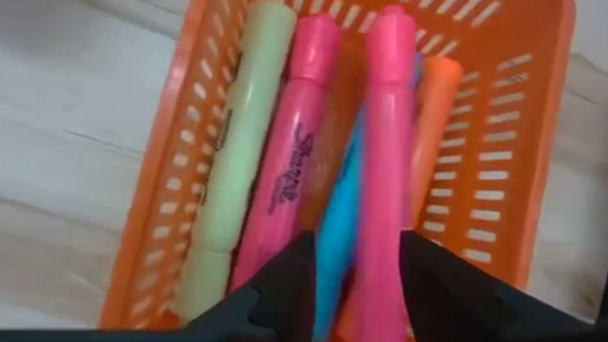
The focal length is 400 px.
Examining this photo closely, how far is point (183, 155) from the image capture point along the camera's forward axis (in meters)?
0.122

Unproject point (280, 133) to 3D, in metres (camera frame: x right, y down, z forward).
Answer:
(-0.008, -0.013, 0.140)

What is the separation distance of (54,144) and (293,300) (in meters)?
0.129

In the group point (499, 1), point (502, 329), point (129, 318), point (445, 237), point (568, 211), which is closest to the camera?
point (502, 329)

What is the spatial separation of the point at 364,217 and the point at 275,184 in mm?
33

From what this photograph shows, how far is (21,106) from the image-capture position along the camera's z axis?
0.151 meters

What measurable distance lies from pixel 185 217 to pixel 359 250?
0.061 meters

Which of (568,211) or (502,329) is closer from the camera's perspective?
(502,329)

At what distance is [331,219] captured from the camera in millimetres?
145

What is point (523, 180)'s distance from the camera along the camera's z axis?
0.405ft

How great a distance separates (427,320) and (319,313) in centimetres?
6.2

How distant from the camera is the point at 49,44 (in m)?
0.154

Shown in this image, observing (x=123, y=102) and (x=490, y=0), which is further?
(x=123, y=102)

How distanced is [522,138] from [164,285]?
129 mm

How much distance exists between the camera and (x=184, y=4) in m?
0.162

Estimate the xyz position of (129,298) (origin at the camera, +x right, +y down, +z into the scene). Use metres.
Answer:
(-0.047, 0.034, 0.106)

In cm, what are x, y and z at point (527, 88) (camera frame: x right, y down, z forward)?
(7.7, -2.8, 13.2)

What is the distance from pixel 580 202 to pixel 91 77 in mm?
224

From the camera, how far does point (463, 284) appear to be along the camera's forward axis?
71mm

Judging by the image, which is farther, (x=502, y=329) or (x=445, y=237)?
(x=445, y=237)

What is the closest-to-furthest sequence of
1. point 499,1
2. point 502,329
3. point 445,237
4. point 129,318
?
point 502,329 → point 129,318 → point 499,1 → point 445,237

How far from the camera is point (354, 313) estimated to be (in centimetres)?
13.7

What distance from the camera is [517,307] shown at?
0.203 feet
